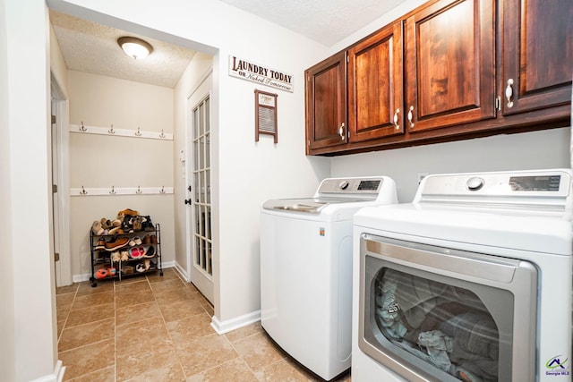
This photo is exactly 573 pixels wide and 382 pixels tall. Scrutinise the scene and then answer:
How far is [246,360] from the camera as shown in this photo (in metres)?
1.56

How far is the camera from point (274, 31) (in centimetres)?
212

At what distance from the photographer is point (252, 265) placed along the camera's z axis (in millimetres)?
2021

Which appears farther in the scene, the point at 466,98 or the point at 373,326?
the point at 466,98

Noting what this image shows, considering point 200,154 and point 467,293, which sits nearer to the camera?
point 467,293

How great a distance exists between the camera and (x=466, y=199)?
1.27 metres

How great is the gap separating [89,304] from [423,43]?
3.36 m

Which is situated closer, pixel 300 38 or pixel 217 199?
pixel 217 199

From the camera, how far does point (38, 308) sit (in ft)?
4.30

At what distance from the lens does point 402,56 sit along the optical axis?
1.56m

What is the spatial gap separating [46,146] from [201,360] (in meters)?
1.51

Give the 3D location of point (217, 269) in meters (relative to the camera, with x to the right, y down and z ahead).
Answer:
(-0.53, 0.60, 1.93)

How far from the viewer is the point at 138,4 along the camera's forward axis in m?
1.56

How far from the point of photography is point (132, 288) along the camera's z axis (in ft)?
8.95

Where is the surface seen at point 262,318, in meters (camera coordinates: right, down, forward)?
(-0.17, 0.92, 1.82)

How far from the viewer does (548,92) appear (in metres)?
1.07

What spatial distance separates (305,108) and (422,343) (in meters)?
1.94

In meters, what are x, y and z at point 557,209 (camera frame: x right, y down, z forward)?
(1.01, 0.07, 0.94)

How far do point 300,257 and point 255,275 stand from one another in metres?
0.74

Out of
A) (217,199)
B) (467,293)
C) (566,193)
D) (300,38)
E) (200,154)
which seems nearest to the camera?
(467,293)

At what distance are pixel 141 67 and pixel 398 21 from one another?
2.80 meters

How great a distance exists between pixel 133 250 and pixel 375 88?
3101 millimetres

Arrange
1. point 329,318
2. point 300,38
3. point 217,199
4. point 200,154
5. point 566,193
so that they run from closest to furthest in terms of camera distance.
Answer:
point 566,193 < point 329,318 < point 217,199 < point 300,38 < point 200,154
